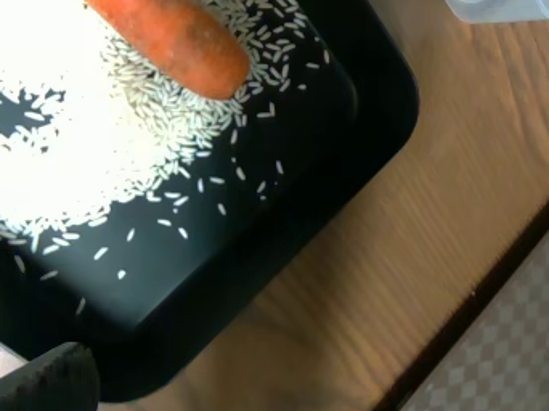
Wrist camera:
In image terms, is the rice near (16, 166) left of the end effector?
Yes
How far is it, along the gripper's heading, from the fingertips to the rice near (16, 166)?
0.113 metres
